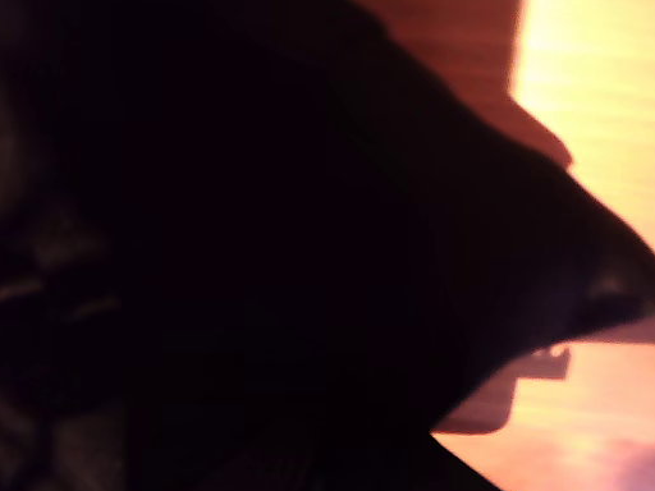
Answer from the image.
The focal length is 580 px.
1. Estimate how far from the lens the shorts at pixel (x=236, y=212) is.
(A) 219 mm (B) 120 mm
(B) 120 mm
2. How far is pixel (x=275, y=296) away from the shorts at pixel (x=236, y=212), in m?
0.021 m
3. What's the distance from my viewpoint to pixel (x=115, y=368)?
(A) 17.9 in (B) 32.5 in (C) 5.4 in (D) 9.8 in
(C) 5.4 in
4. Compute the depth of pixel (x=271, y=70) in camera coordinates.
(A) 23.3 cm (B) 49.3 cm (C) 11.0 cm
(C) 11.0 cm
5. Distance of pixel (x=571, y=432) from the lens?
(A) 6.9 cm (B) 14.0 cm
(B) 14.0 cm
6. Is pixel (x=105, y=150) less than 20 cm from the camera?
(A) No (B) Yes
(B) Yes
